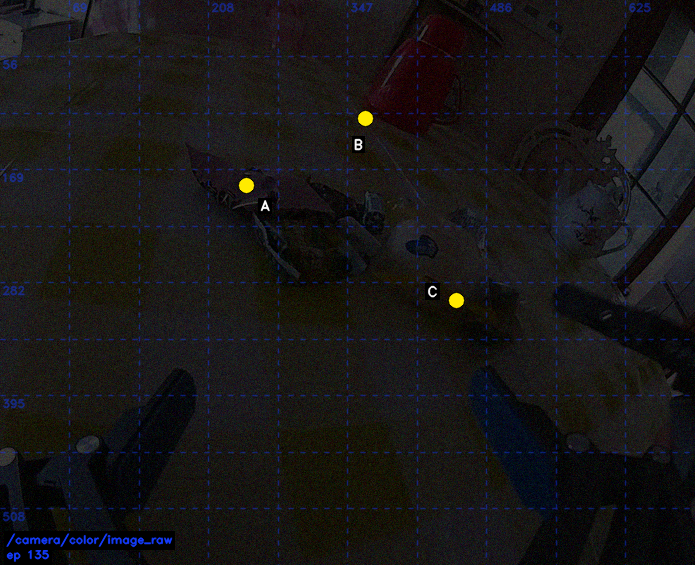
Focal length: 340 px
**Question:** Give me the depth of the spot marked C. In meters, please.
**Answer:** About 0.213 m.

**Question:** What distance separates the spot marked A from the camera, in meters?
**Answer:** About 0.200 m.

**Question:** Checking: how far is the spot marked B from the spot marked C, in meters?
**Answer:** About 0.431 m.

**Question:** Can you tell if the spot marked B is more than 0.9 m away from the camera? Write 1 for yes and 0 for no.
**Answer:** 0

